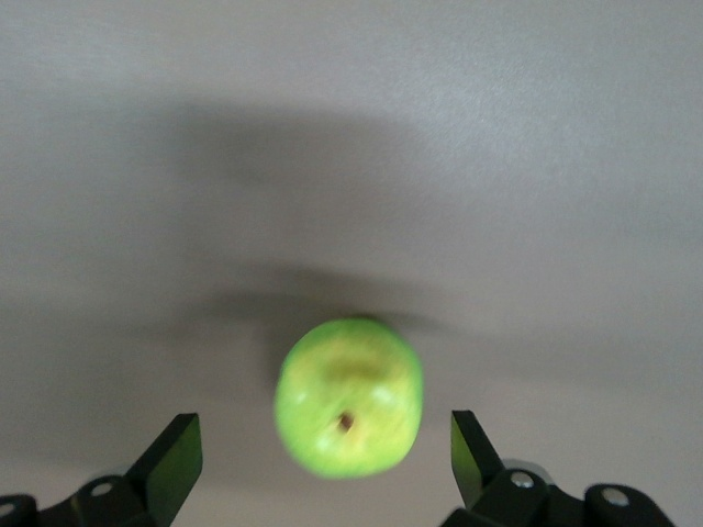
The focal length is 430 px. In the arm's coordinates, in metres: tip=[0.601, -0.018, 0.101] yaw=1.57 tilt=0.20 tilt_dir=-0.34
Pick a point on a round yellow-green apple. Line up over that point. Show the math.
Round yellow-green apple: pixel (349, 399)
Spot straight below the gripper: (337, 357)
Error right in the image ≈ 0.006 m
Error up in the image ≈ -0.017 m
Image right, in the arm's axes = (cos(yaw), sin(yaw)) = (cos(1.57), sin(1.57)) = (0.001, 1.000)
Image up, in the arm's axes = (-sin(yaw), cos(yaw)) = (-1.000, 0.001)
Move = error right × image right + error up × image up = 0.006 × (0.001, 1.000) + (-0.017) × (-1.000, 0.001) = (0.017, 0.006) m
Goal = tip + move = (0.601, -0.018) + (0.017, 0.006) = (0.618, -0.012) m
Distance to move = √(0.017² + 0.006²) = 0.018 m
Already lined up (within 0.02 m)? 0.018 < 0.02, so yes
